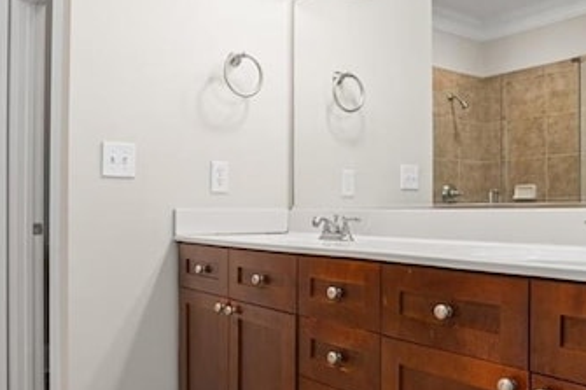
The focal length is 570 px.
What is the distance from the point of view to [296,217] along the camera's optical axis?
236 centimetres

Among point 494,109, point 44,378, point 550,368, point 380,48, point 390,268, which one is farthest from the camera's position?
point 44,378

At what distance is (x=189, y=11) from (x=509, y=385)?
1703 mm

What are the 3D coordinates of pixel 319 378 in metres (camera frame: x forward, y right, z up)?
(1.43, 0.06, -0.47)

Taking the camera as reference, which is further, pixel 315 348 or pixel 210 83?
pixel 210 83

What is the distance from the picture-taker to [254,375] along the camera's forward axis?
1.66 metres

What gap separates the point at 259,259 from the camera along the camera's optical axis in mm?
1653

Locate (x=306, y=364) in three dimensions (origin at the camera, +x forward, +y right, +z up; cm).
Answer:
(147, 3, -44)

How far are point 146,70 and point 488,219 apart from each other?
4.11ft

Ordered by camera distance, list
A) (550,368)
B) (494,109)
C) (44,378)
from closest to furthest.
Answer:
(550,368)
(494,109)
(44,378)

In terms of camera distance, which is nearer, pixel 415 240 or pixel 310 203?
pixel 415 240

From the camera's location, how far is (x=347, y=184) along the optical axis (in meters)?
2.22

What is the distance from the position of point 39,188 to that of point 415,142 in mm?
1725

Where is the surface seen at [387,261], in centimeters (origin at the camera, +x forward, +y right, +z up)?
(126, 20, -15)

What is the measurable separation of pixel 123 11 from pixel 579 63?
56.6 inches

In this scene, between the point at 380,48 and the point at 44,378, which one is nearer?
the point at 380,48

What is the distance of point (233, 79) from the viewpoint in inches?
88.6

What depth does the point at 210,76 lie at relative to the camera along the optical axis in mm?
2177

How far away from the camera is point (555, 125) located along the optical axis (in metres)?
1.64

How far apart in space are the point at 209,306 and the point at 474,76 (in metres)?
1.14

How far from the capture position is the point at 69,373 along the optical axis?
1818 mm

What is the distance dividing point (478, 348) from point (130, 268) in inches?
49.9

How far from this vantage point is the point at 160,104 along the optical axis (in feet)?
6.68
